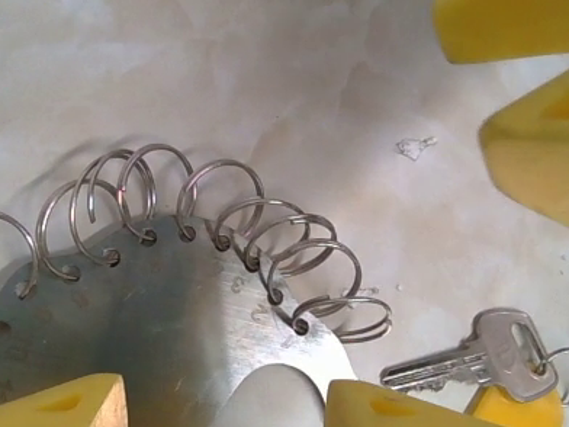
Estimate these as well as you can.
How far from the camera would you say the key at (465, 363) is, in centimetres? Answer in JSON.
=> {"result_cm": 16.2}
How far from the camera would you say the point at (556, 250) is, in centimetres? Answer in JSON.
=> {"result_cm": 19.0}
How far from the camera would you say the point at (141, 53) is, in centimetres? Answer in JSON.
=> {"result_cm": 14.9}
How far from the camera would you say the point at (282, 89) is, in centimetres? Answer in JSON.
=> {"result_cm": 16.5}
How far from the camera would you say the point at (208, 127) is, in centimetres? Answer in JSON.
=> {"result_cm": 15.1}
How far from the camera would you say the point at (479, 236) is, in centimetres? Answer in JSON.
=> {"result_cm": 17.8}
